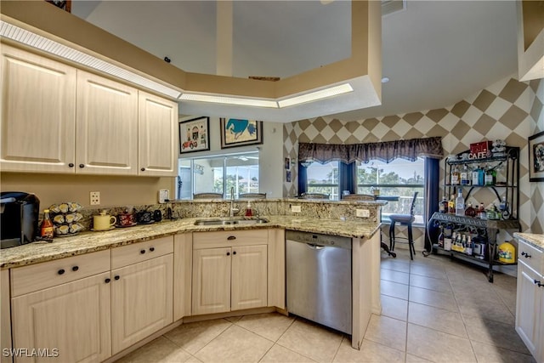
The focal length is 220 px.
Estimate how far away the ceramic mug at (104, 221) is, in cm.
184.8
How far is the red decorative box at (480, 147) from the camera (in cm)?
330.7
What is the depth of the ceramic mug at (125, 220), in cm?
198.3
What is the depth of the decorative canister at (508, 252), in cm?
296.1
